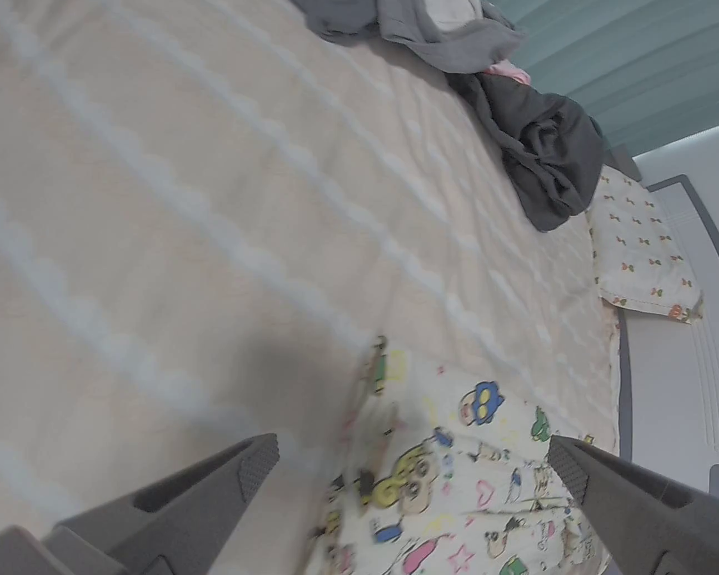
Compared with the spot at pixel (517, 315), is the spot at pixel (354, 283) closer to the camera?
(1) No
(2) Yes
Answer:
(2) Yes
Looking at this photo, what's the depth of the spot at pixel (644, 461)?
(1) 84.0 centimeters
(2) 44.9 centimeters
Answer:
(2) 44.9 centimeters
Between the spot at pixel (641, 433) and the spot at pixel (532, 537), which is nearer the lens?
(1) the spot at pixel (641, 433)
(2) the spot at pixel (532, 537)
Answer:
(2) the spot at pixel (532, 537)
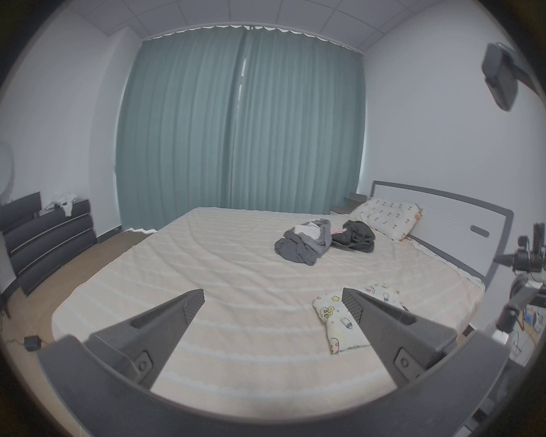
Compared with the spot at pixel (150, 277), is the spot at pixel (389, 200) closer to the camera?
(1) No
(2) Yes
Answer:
(1) No
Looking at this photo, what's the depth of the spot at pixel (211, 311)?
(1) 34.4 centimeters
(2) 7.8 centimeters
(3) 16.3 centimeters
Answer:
(1) 34.4 centimeters
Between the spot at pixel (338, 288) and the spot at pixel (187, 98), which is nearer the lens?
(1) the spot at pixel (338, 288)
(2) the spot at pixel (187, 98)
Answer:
(1) the spot at pixel (338, 288)
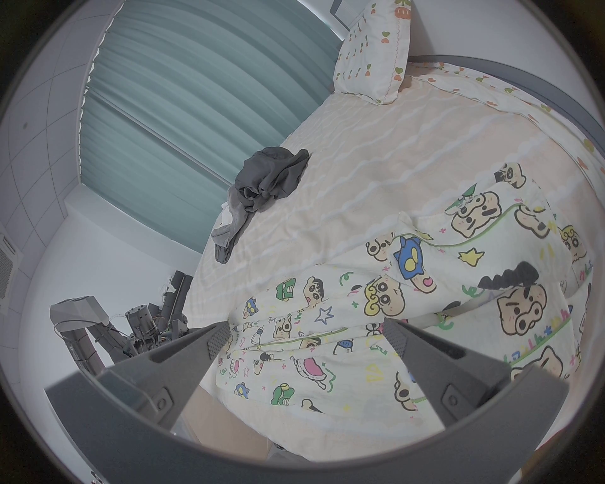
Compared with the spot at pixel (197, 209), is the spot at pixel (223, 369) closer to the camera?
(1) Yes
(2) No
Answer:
(1) Yes
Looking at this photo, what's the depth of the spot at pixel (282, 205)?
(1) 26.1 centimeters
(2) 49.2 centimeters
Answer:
(2) 49.2 centimeters
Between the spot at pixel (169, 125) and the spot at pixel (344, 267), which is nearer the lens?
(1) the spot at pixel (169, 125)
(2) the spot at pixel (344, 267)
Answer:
(2) the spot at pixel (344, 267)
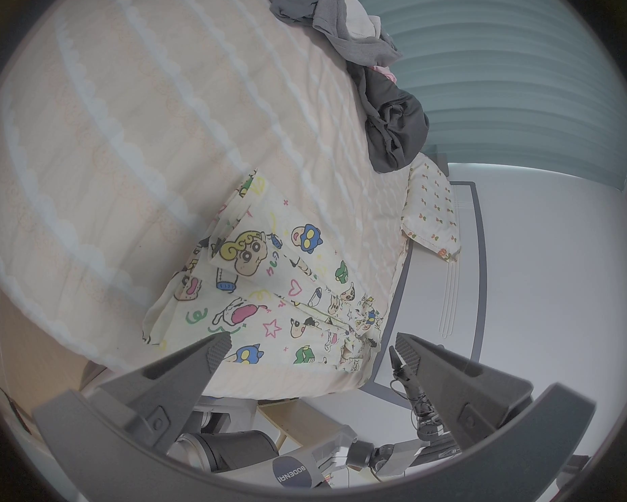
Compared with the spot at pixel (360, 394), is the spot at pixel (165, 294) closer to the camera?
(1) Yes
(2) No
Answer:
(1) Yes
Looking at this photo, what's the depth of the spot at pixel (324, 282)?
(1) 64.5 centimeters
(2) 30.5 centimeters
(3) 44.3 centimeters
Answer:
(2) 30.5 centimeters
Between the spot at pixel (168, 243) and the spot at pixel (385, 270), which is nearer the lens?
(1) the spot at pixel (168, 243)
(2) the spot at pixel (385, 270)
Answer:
(1) the spot at pixel (168, 243)
